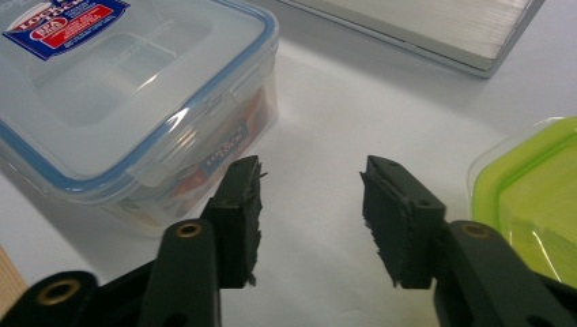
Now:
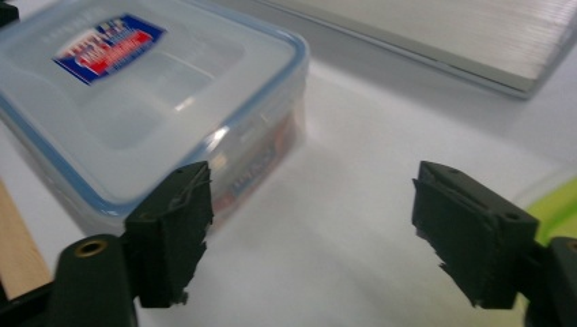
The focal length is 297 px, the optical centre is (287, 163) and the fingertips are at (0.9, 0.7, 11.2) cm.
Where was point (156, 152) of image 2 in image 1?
[120, 129]
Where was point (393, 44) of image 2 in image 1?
[363, 25]
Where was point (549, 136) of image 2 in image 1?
[504, 112]
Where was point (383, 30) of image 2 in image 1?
[352, 11]
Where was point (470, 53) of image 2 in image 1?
[435, 34]
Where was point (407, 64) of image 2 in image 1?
[376, 45]
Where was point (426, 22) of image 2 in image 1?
[394, 4]
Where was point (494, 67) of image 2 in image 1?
[457, 47]
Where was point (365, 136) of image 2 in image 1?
[336, 115]
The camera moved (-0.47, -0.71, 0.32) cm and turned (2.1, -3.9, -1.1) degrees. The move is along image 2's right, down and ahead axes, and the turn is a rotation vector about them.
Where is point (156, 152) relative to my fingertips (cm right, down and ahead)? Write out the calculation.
Same point in image 1: (120, 129)
Lens distortion: small
With the camera's turn undone = (120, 129) rotated by (-2.1, 3.9, 1.1) degrees = (147, 138)
Shift in y = 138 - 152 = -14 px
Pixels from centre = 138 - 163 = -25 px
Depth = (focal length × move down - pixels from centre × move ahead) / shift = (297 × (-0.71) - (-25) × 0.32) / (-14) = (-210.87 - (-8)) / (-14) = -202.87 / (-14) = 14.5 cm
Right of the camera = (x - centre x) × depth / focal length = (156 - 287) × 14.5 / 297 = -6.4 cm
Down from the camera = (y - centre y) × depth / focal length = (152 - 163) × 14.5 / 297 = -0.5 cm
From the fingertips = (right, down, depth) - fingertips = (-6.4, -0.5, 14.5) - (0.9, 0.7, 11.2) = (-7.3, -1.2, 3.3) cm
Would closing now pinch that exact spot? no
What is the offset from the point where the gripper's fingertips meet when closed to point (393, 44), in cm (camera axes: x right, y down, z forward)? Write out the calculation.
Same point in image 1: (363, 25)
Lens distortion: small
With the camera's turn undone = (363, 25) rotated by (-2.1, 3.9, 1.1) degrees = (386, 37)
Shift in x = 386 - 393 = -7 px, too small to triangulate
Depth by eye ≈ 23.1 cm
Right of the camera = (x - centre x) × depth / focal length = (393 - 287) × 23.1 / 297 = 8.2 cm
Down from the camera = (y - centre y) × depth / focal length = (44 - 163) × 23.1 / 297 = -9.3 cm
From the fingertips = (right, down, depth) - fingertips = (8.2, -9.3, 23.1) - (0.9, 0.7, 11.2) = (7.3, -10.0, 11.9) cm
Would closing now pinch that exact spot? no
